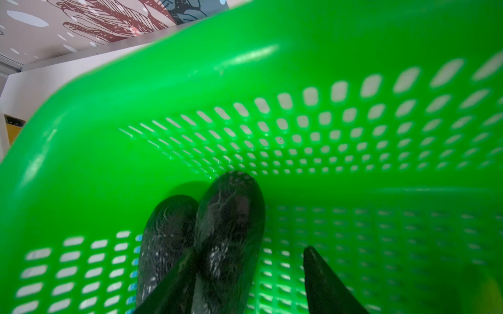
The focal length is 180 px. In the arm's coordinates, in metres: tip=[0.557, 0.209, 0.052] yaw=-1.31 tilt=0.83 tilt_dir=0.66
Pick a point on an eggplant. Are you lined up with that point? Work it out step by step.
Eggplant: at (231, 212)
Going straight down, the gripper lands at: (251, 255)
Error right in the picture ≈ -0.003 m
Error up in the picture ≈ 0.021 m
Picture right, in the arm's axes = (cos(yaw), sin(yaw)) = (cos(-1.31), sin(-1.31)) = (0.258, -0.966)
Picture up, in the arm's axes = (-sin(yaw), cos(yaw)) = (0.966, 0.258)
Move = error right × picture right + error up × picture up = -0.003 × (0.258, -0.966) + 0.021 × (0.966, 0.258) = (0.020, 0.008) m
New position = tip + move = (0.557, 0.209) + (0.020, 0.008) = (0.577, 0.217) m
Distance to move = √(0.020² + 0.008²) = 0.022 m
Lined up (within 0.02 m)? 0.022 ≥ 0.02, so no
